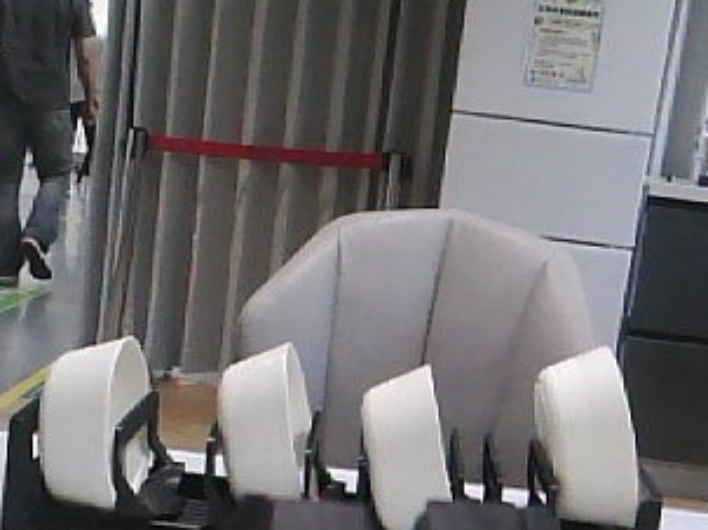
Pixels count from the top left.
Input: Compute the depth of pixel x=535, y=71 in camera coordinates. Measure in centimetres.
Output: 321.3
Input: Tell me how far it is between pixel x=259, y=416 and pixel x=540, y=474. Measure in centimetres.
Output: 19.0
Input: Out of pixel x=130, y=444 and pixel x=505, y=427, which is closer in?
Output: pixel x=130, y=444
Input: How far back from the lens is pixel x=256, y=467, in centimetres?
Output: 70.2
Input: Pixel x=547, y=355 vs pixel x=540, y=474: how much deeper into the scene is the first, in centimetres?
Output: 71.6
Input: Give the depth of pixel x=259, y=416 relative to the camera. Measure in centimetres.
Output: 70.3
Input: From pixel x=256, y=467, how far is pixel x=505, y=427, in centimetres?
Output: 82.9
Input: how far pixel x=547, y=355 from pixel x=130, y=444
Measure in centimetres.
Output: 81.8
